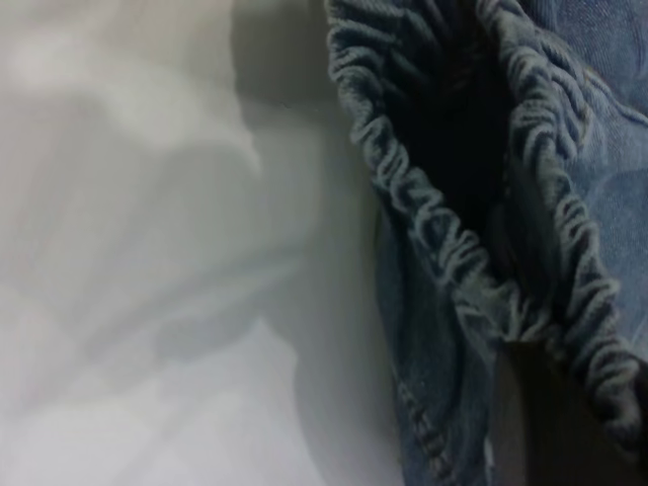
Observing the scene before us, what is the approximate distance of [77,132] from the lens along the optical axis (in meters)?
0.155

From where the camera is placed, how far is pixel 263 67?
174 mm

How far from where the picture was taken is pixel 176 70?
0.529ft

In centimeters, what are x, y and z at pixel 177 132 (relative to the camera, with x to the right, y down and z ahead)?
(-4.0, -3.1, 16.4)

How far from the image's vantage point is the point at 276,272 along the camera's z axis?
18.4 cm

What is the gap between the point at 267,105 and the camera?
0.578 ft

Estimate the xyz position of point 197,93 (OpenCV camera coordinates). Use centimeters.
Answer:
(-3.5, -4.2, 16.6)

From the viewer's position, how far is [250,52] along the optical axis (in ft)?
0.563

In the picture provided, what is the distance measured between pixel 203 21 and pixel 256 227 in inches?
2.23

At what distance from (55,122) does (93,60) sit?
18mm

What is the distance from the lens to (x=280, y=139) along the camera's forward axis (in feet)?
0.587

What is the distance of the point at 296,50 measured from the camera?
0.178 meters

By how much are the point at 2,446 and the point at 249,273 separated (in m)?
0.077

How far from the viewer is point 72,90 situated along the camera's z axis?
15.2cm

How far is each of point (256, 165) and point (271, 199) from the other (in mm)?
11

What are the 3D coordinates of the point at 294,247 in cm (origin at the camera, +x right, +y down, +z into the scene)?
(-1.1, -0.1, 18.6)

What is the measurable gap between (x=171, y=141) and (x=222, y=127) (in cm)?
1.5
